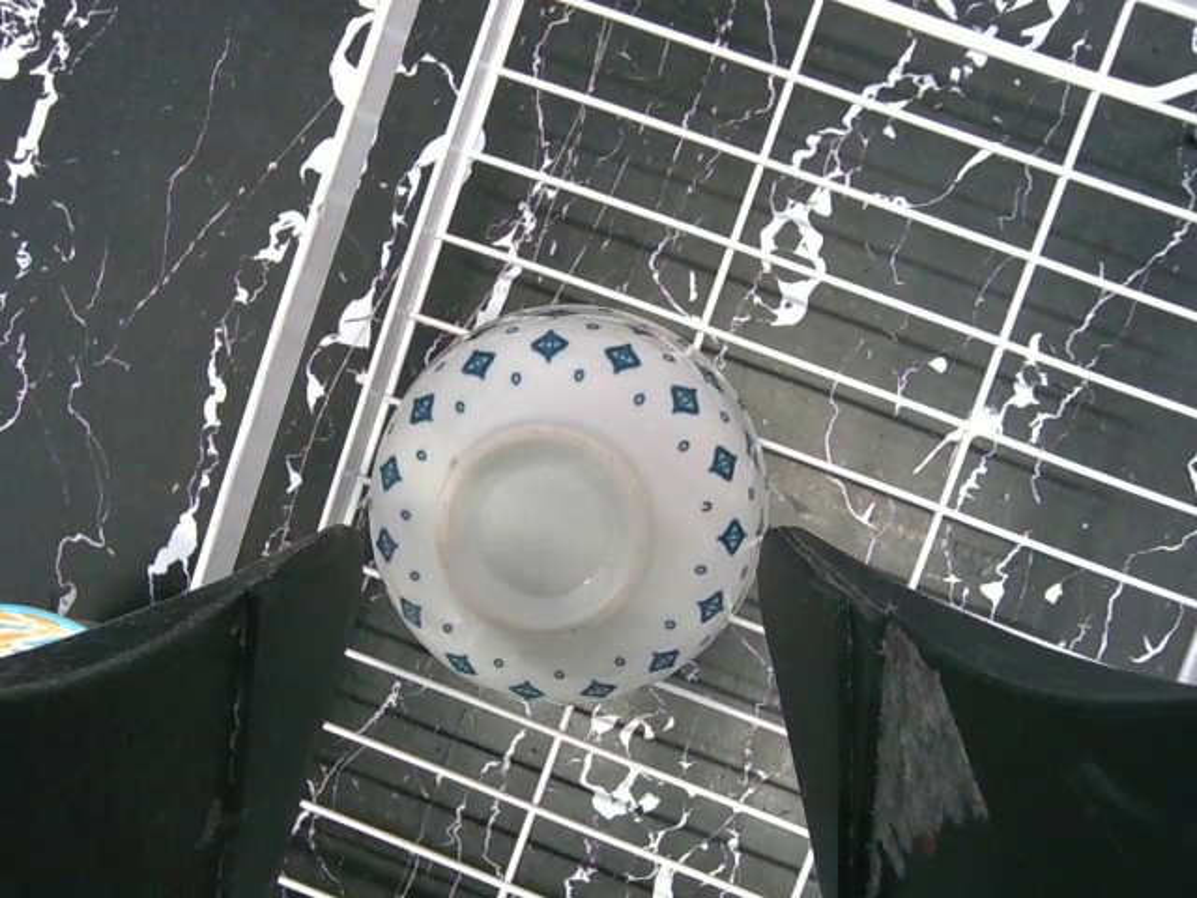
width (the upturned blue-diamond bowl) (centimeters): 10.5
